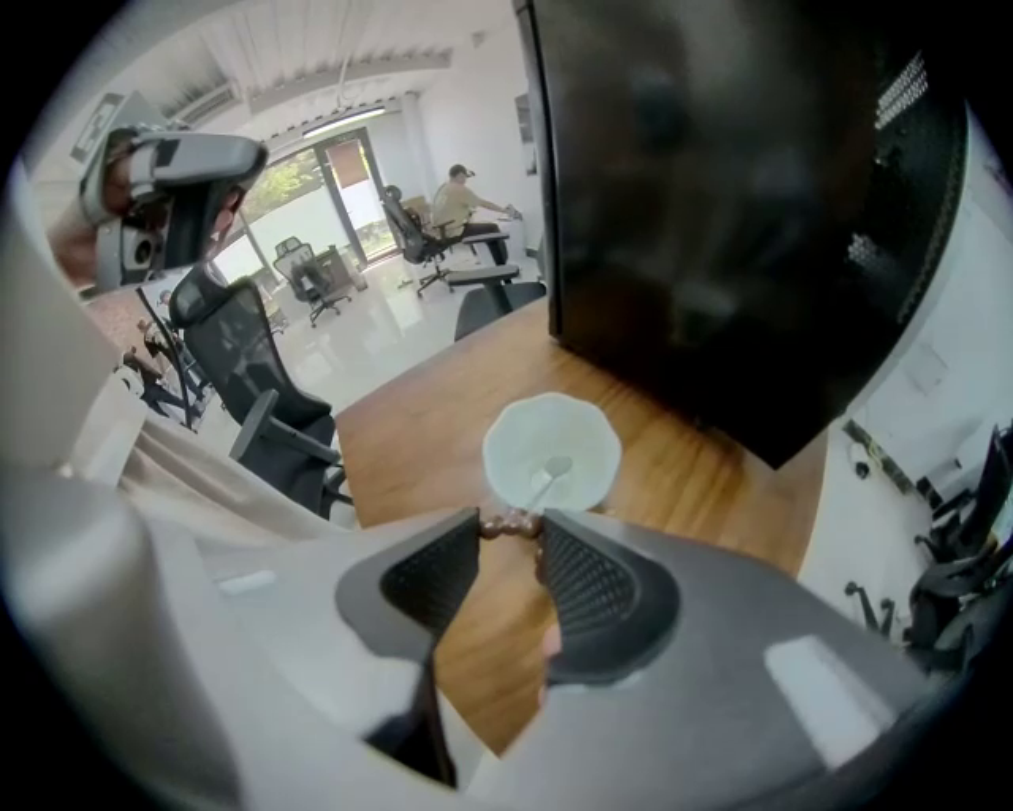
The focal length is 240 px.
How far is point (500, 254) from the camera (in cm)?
119.6
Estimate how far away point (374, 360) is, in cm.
200.6
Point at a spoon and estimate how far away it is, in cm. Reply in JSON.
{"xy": [557, 466], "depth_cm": 19.7}
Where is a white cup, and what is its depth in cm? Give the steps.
Location: (600, 426)
Opposite edges: (481, 454), (621, 449)
Apparent size = √((621 − 481)² + (454 − 449)²) = 140 px
Actual size ≈ 10.6 cm
Depth = focal length × actual size ÷ apparent size = 240 × 10.6 ÷ 140 = 18.2 cm
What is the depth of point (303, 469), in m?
0.658
